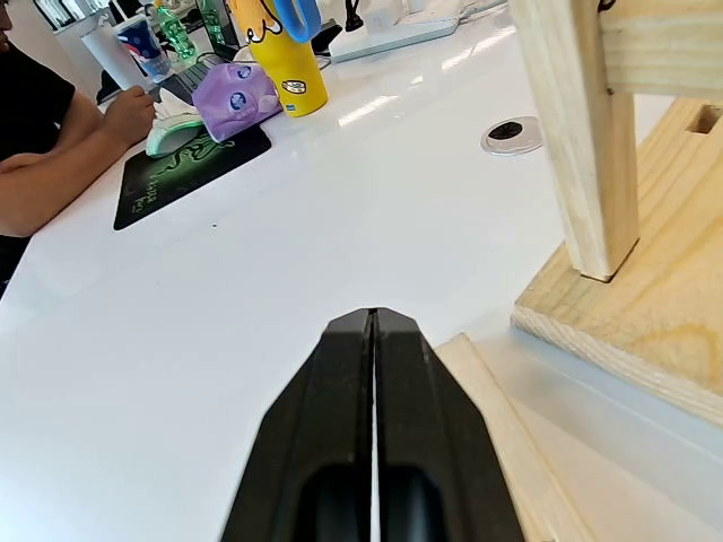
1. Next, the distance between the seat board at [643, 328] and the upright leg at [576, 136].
My estimate is 9.1 centimeters.
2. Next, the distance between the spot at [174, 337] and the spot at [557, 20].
My estimate is 30.6 centimeters.
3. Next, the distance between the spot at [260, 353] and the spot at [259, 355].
My estimate is 0.1 centimeters.
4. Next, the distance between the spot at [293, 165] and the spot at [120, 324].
My estimate is 25.2 centimeters.
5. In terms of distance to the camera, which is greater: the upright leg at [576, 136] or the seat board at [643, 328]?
The seat board is further away.
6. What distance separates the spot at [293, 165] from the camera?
Depth: 41.8 centimeters.
